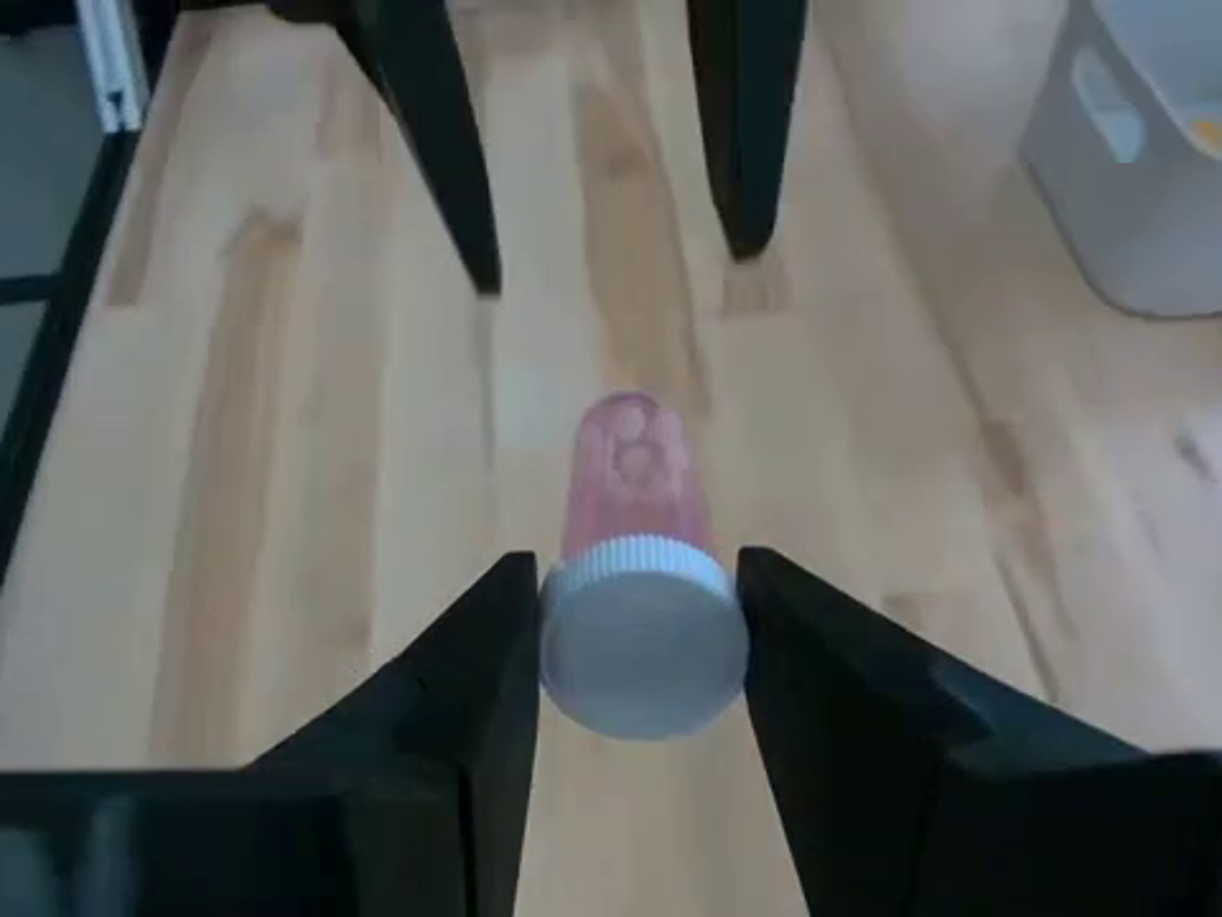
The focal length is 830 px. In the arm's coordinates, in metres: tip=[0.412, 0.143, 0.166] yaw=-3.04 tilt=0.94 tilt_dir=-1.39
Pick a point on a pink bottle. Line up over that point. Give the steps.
Pink bottle: at (635, 551)
Spot straight below the gripper: (655, 594)
Offset right in the picture ≈ -0.001 m
Offset up in the picture ≈ -0.001 m
Picture right, in the arm's axes = (cos(yaw), sin(yaw)) = (cos(-3.04), sin(-3.04)) = (-0.995, -0.101)
Picture up, in the arm's axes = (-sin(yaw), cos(yaw)) = (0.101, -0.995)
Move = offset right × picture right + offset up × picture up = -0.001 × (-0.995, -0.101) + (-0.001) × (0.101, -0.995) = (0.001, 0.001) m
Target = tip + move = (0.412, 0.143) + (0.001, 0.001) = (0.413, 0.144) m
Distance to move = √(0.001² + 0.001²) = 0.001 m
Lined up before the move (within 0.02 m)? 0.001 < 0.02, so yes
